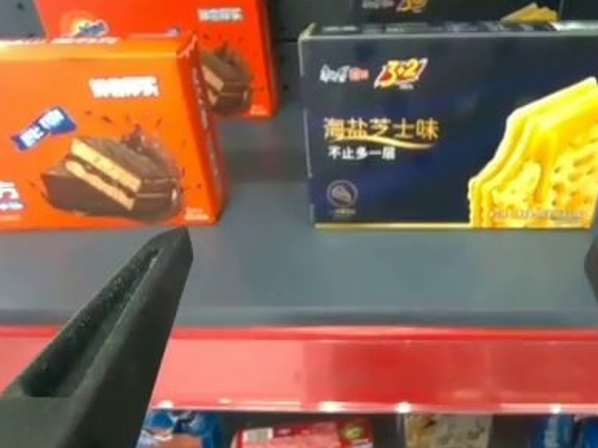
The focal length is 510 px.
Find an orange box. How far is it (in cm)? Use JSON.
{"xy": [42, 133], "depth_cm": 26.2}
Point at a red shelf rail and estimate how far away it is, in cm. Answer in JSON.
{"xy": [357, 369], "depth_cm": 23.5}
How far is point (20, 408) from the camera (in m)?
0.074
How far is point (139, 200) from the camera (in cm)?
28.5
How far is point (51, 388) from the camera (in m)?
0.081
